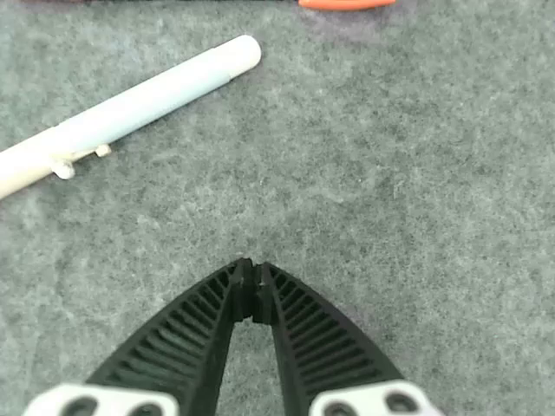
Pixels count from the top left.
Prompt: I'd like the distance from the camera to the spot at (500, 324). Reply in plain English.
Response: The distance from the camera to the spot at (500, 324) is 14.7 cm.

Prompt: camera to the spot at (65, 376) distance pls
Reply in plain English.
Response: In camera coordinates, the spot at (65, 376) has a depth of 13.0 cm.

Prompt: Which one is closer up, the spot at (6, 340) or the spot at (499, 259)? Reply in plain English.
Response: Comparing the spot at (6, 340) with the spot at (499, 259), the nearer to the camera is the spot at (6, 340).

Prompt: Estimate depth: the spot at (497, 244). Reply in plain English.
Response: The spot at (497, 244) lies at roughly 15.1 cm from the camera.

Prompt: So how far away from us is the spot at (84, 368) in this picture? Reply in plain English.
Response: The spot at (84, 368) is at a depth of 13.1 cm.

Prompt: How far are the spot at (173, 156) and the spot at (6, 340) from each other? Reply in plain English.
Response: From the spot at (173, 156) to the spot at (6, 340) it is 8.3 cm.

